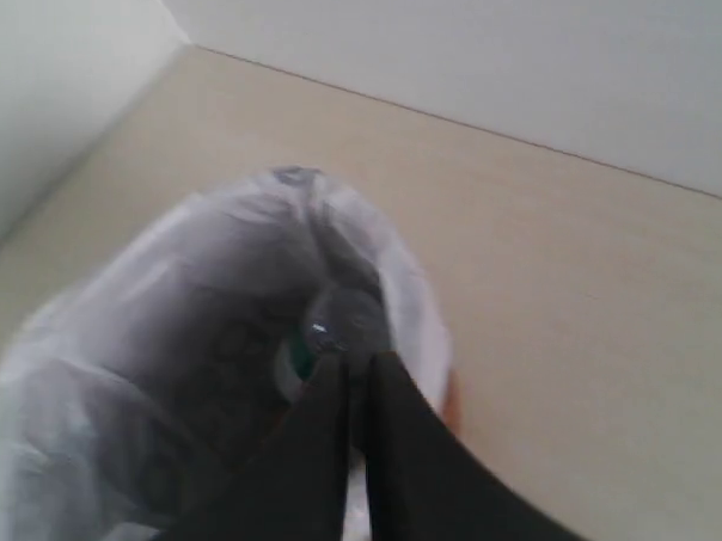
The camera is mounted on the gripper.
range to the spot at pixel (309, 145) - 71 centimeters
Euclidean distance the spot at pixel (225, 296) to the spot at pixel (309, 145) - 31 centimeters
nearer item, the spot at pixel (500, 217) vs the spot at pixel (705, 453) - the spot at pixel (705, 453)
